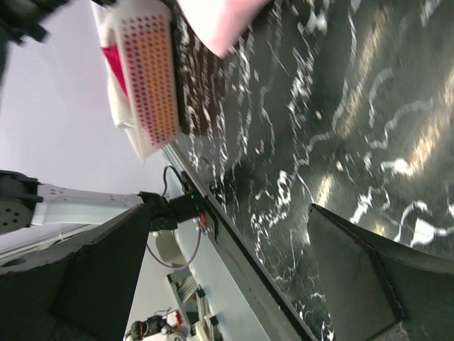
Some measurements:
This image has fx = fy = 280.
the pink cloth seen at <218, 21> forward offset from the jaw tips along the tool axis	222 millimetres
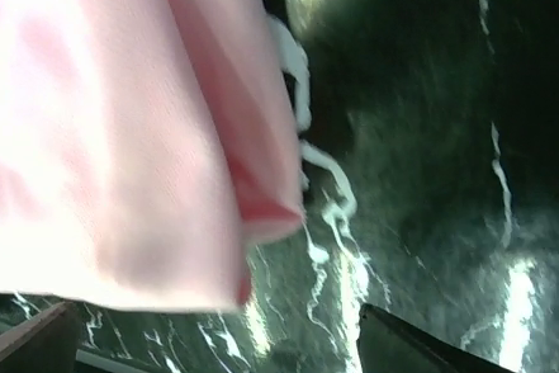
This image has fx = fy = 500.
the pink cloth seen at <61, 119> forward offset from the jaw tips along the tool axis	38 millimetres
